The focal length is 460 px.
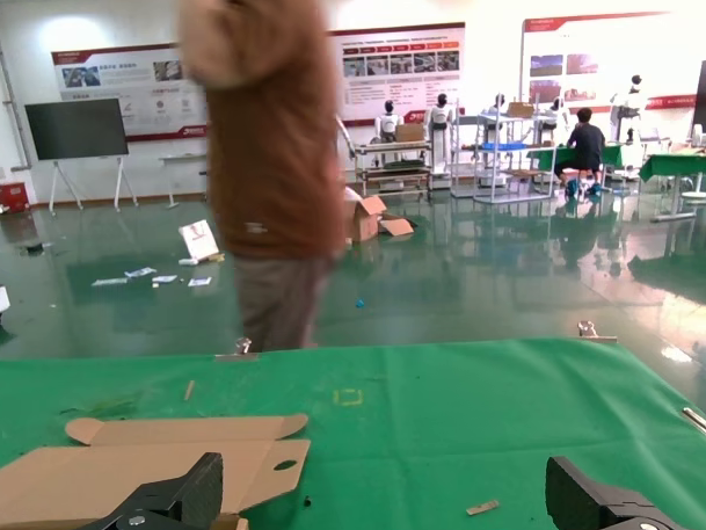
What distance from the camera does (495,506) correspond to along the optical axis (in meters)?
0.429

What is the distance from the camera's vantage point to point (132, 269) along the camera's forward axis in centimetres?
395.5

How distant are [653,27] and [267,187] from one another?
7.077 m

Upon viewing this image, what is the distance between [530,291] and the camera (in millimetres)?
3180

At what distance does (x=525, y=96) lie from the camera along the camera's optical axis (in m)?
6.225

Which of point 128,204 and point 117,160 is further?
point 128,204

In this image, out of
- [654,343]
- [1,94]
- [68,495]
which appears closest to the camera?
[68,495]

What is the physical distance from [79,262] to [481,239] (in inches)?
151.62

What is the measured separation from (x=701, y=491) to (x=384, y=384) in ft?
1.219

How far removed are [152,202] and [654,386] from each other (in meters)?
7.237

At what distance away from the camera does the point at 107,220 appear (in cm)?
596.1

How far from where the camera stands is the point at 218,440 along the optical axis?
1.794 feet

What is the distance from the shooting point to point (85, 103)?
19.865 ft

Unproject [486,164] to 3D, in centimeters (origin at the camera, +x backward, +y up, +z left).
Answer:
(-621.7, 138.1, -182.5)

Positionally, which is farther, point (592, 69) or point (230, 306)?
point (592, 69)

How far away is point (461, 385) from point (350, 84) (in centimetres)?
622.9

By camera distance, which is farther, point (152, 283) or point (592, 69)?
point (592, 69)

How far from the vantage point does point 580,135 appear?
18.032ft

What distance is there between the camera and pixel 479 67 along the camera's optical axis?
6.247 meters

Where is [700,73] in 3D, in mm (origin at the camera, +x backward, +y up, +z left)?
(-6018, 2566, -4662)

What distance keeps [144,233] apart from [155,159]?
1814 mm

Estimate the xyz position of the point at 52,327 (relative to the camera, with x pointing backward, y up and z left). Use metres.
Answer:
(-2.880, -0.400, 1.915)

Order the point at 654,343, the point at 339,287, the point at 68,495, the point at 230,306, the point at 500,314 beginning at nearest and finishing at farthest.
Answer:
the point at 68,495 → the point at 654,343 → the point at 500,314 → the point at 230,306 → the point at 339,287
